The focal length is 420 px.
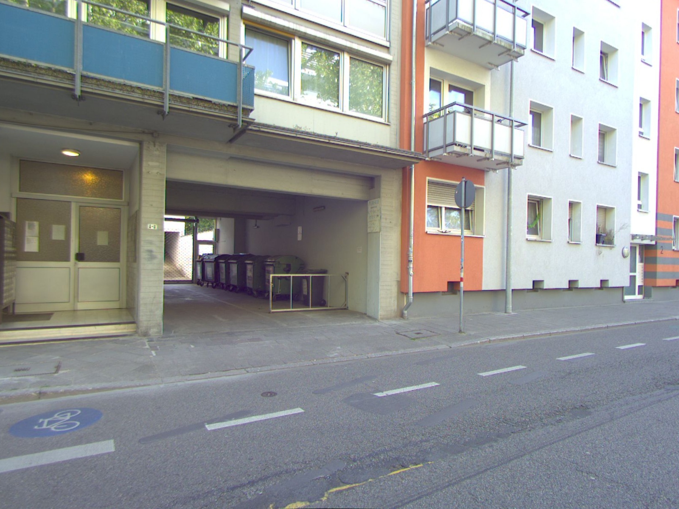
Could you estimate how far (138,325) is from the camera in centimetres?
733

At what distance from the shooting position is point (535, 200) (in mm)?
13712

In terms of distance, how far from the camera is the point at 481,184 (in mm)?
11688

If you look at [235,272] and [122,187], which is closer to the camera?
[122,187]

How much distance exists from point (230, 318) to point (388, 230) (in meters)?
4.21

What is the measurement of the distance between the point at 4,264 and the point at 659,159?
21.9 meters

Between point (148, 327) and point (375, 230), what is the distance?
5361mm

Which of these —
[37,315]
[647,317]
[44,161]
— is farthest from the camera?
[647,317]

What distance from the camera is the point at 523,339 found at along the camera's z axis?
836 centimetres

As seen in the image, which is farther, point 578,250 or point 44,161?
point 578,250

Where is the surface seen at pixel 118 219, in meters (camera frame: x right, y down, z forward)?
(-5.00, -0.77, 9.38)

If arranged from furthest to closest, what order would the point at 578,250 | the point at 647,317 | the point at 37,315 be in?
1. the point at 578,250
2. the point at 647,317
3. the point at 37,315

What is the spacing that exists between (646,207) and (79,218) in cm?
1946

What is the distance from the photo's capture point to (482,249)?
1175 cm

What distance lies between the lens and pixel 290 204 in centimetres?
1449

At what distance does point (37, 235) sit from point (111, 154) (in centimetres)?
226

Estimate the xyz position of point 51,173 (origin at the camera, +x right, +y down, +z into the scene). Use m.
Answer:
(-6.07, -1.64, 8.75)

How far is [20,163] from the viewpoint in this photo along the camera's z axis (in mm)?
8467

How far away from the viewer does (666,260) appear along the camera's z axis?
1749 cm

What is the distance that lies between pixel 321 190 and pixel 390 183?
173 cm

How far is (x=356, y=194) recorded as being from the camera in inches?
410

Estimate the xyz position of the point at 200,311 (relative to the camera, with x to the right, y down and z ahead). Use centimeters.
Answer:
(-331, 130, 992)

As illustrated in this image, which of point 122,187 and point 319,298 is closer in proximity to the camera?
point 122,187
